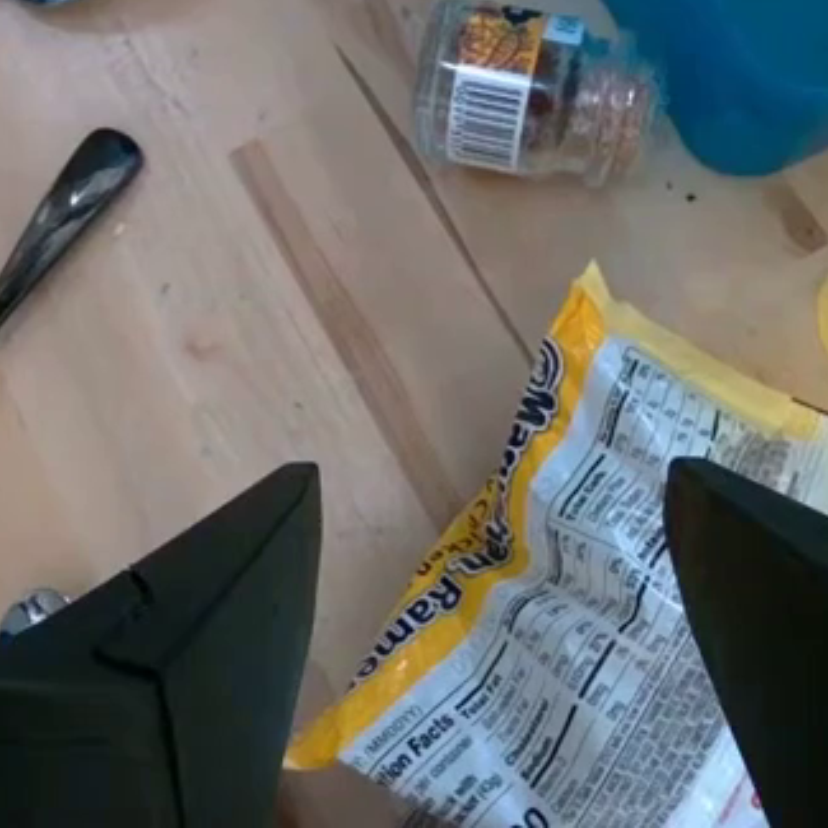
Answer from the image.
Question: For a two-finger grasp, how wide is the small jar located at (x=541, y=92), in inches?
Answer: Around 1.5 in, I'd say.

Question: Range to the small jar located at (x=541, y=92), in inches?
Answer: 7.7 in, roughly.

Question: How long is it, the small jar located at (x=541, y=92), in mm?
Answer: 58 mm.

